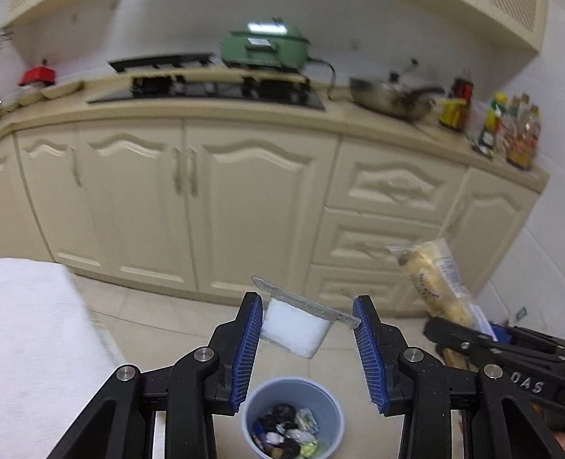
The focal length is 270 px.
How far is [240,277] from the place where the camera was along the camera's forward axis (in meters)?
1.053

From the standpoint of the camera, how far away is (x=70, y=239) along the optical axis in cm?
96.9

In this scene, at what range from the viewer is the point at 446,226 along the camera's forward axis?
2.879ft

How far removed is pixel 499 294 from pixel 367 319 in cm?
124.3

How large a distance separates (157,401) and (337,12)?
4.138ft

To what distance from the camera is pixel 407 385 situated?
0.067 m

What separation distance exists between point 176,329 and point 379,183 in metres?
0.843

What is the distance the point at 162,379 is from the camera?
0.074 metres

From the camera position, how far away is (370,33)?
36.62 inches

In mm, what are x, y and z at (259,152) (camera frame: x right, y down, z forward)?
(-65, -210, 760)

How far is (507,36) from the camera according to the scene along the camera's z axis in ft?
2.220

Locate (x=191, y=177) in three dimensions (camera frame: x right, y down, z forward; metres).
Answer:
(-0.273, -0.153, 0.810)

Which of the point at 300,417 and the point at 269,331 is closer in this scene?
the point at 269,331

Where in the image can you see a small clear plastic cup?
(294, 329)

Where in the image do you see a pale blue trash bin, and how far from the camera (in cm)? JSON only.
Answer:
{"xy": [292, 425], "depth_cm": 67.2}

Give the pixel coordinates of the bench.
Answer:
(18,348)

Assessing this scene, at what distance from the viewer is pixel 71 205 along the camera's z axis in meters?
0.867

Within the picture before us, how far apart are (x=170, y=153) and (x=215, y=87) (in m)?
0.233

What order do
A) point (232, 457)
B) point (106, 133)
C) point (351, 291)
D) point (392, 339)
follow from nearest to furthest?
point (392, 339) < point (232, 457) < point (106, 133) < point (351, 291)
